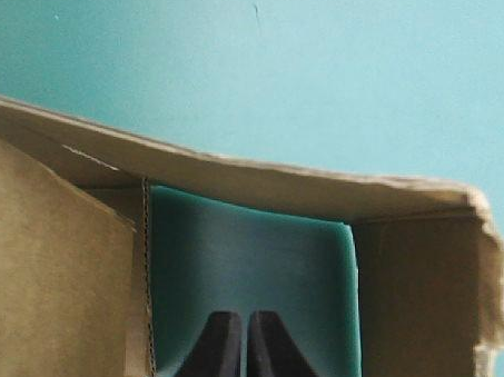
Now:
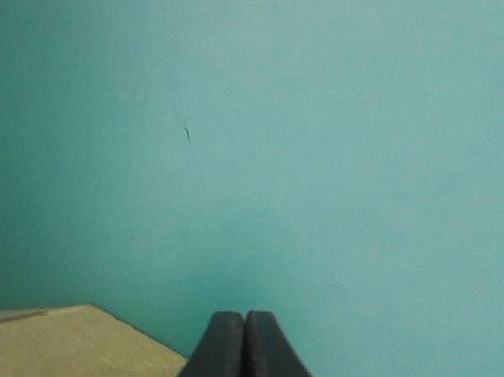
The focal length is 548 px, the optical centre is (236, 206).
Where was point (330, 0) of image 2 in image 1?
out of view
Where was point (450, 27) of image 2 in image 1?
out of view
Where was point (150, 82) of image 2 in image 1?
out of view
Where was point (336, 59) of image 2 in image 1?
out of view
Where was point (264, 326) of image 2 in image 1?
on the gripper
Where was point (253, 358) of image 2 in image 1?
on the gripper
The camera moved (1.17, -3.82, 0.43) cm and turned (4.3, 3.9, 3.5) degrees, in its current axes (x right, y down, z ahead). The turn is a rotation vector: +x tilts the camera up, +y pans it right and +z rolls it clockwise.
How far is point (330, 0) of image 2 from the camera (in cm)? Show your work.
In image 1: out of view, so can't triangulate
Depth by eye ~ 30.2 cm
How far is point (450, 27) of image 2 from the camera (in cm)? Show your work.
In image 1: out of view, so can't triangulate
Depth by eye ~ 30.1 cm
